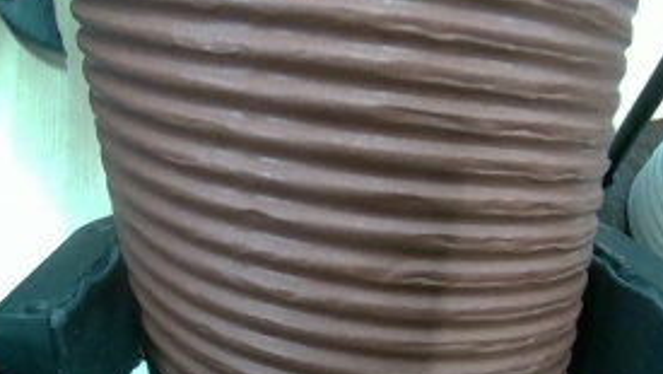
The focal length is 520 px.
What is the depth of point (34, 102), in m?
0.263
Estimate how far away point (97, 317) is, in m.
0.072
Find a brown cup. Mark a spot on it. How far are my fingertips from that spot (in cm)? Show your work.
Where the fingertips would meet: at (336, 254), depth ~ 11.2 cm
Brown cup: at (355, 76), depth ~ 4.7 cm
Ahead = object depth - fingertip depth = 4.7 - 11.2 = -6.5 cm
Right of the fingertips ~ -0.3 cm
Down from the fingertips ~ -2.1 cm
Straight-line distance = sqrt(ahead**2 + right**2 + down**2) = sqrt((-6.5)**2 + (-0.3)**2 + (-2.1)**2) = 6.8 cm
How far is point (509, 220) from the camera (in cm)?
5.5
